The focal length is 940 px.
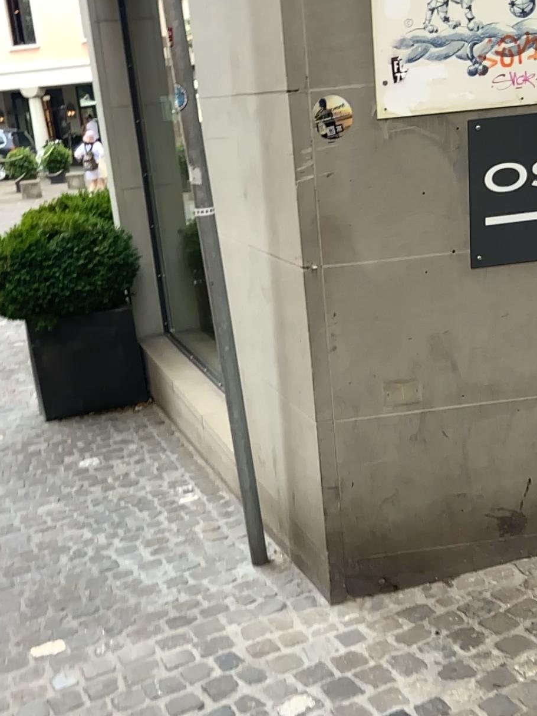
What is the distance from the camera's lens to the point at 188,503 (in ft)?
13.1

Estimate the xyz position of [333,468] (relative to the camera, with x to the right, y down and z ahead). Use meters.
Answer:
(0.20, 0.33, 2.82)

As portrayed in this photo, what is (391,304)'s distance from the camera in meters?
2.70

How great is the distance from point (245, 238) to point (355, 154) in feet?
1.91

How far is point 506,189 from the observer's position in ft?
8.66

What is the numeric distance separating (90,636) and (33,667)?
21 cm

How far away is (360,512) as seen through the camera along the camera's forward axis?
2.86 m

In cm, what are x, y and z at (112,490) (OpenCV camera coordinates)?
(-71, 60, 428)

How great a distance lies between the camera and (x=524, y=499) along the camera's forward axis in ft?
9.50

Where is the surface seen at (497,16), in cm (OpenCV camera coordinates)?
(60, -90, 252)

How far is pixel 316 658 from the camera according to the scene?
103 inches

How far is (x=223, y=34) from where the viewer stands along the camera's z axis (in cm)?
284

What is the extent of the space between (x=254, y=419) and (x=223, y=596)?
62 centimetres

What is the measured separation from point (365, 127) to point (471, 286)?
544mm

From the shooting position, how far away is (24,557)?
3688 millimetres

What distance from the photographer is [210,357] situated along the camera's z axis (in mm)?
4405
